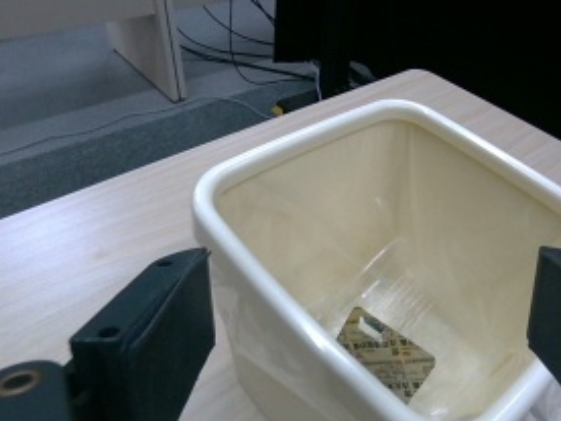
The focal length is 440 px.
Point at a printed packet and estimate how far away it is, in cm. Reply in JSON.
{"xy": [385, 356], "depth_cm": 26.1}
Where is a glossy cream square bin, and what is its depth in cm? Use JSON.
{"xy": [314, 336], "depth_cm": 15.0}
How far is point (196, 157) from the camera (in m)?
0.448
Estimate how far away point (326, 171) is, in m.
0.254
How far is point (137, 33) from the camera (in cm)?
168.6
